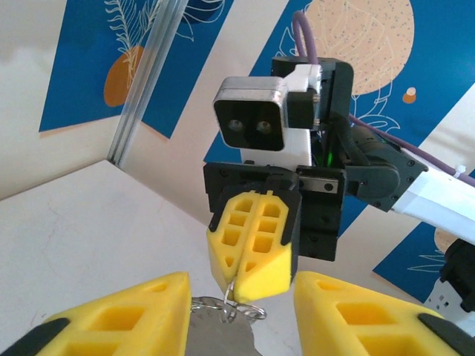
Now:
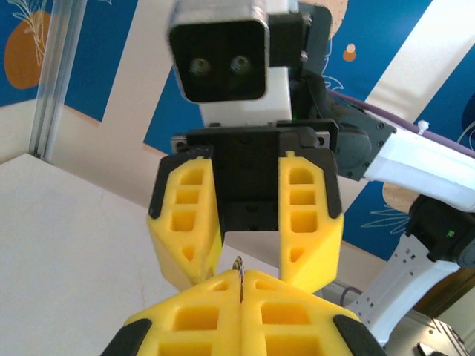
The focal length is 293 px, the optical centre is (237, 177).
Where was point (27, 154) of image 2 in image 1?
[106, 161]
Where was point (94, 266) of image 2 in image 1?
[150, 266]
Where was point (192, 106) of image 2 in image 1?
hidden
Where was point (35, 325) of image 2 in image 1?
hidden
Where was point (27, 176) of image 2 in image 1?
[104, 179]
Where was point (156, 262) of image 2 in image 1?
[202, 271]
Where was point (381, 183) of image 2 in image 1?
[434, 227]
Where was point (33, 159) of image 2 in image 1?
[109, 165]
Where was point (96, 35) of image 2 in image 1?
[177, 65]
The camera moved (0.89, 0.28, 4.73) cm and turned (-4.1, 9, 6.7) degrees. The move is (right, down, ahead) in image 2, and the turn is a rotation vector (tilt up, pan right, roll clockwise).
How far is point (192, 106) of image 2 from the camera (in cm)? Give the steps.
Match in image 1: hidden, so can't triangulate
Depth by eye ~ 68.0 cm
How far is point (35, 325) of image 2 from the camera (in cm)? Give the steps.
Match in image 1: hidden, so can't triangulate
Depth by eye ~ 40.4 cm
